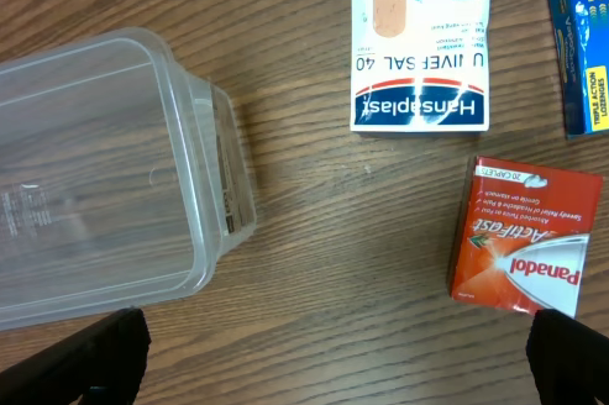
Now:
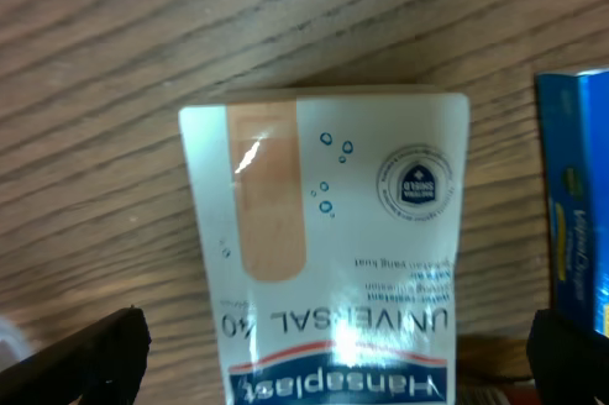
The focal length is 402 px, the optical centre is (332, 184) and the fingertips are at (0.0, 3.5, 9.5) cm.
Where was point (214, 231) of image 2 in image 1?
[360, 7]
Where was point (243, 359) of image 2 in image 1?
[365, 85]
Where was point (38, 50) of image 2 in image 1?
out of view
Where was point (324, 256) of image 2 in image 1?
[415, 24]
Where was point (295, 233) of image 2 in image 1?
[401, 10]
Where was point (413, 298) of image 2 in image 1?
[463, 45]
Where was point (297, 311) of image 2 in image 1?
[397, 57]
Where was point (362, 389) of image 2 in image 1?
[431, 111]
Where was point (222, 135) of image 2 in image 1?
out of view
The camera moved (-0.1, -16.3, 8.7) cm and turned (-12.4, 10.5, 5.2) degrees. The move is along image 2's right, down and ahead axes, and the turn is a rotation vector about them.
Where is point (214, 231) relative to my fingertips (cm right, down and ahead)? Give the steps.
Match in image 1: (360, 7)
Lens distortion: small
Without the rotation = (360, 7) rotated by (12.4, -10.5, -5.2) degrees = (262, -111)
Shift in y = -111 − 231 = -342 px
Pixels from centre = -111 − 184 = -295 px
Depth = (focal length × move down − pixels from centre × move ahead) / shift = (402 × (-16.3) − (-295) × 8.7) / (-342) = (-6552.6 − (-2566.5)) / (-342) = -3986.1 / (-342) = 11.7 cm
Right of the camera = (x − centre x) × depth / focal length = (214 − 332) × 11.7 / 402 = -3.4 cm
Down from the camera = (y − centre y) × depth / focal length = (231 − 184) × 11.7 / 402 = 1.4 cm
Offset = (right, down, depth) − fingertips = (-3.4, 1.4, 11.7) − (0.0, 3.5, 9.5) = (-3.4, -2.1, 2.2) cm
Between the fingers? no
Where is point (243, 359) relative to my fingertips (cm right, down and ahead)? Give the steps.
Match in image 1: (365, 85)
Lens distortion: small
Without the rotation = (365, 85) rotated by (12.4, -10.5, -5.2) degrees = (276, -14)
Shift in y = -14 − 359 = -373 px
Pixels from centre = -14 − 184 = -198 px
Depth = (focal length × move down − pixels from centre × move ahead) / shift = (402 × (-16.3) − (-198) × 8.7) / (-373) = (-6552.6 − (-1722.6)) / (-373) = -4830 / (-373) = 12.9 cm
Right of the camera = (x − centre x) × depth / focal length = (243 − 332) × 12.9 / 402 = -2.9 cm
Down from the camera = (y − centre y) × depth / focal length = (359 − 184) × 12.9 / 402 = 5.6 cm
Offset = (right, down, depth) − fingertips = (-2.9, 5.6, 12.9) − (0.0, 3.5, 9.5) = (-2.9, 2.1, 3.4) cm
Between the fingers? no
